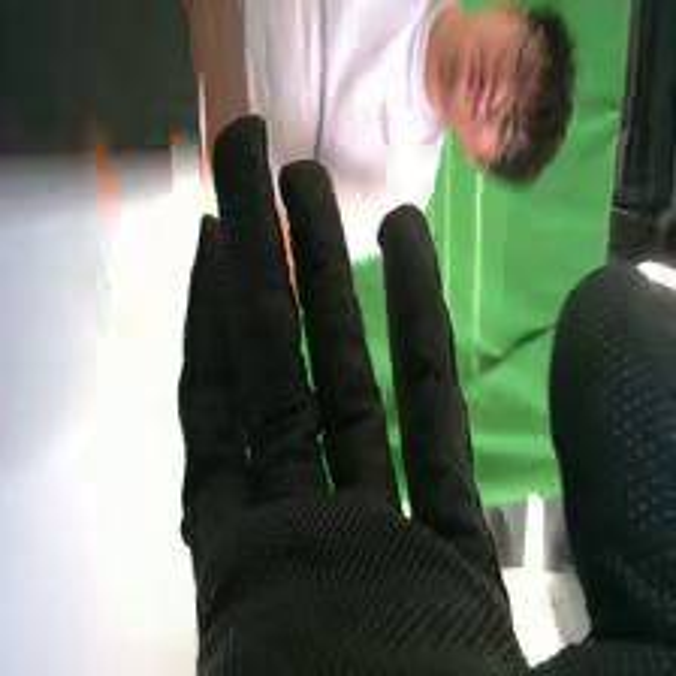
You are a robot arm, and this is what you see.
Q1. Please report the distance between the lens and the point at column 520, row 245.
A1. About 1392 millimetres

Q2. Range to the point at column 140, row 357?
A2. About 235 millimetres

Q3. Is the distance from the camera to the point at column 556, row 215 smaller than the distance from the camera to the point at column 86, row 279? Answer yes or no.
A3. No

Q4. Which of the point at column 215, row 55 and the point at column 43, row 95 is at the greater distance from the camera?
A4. The point at column 215, row 55

